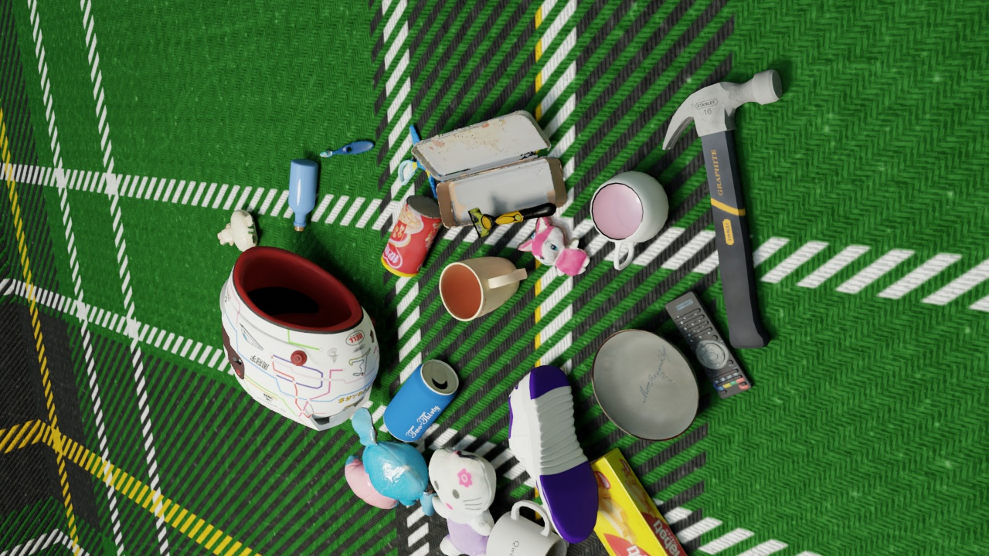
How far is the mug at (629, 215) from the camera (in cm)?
88.9
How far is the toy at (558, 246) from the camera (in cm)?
98.8
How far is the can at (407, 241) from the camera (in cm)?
113.4
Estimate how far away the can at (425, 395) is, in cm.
119.3
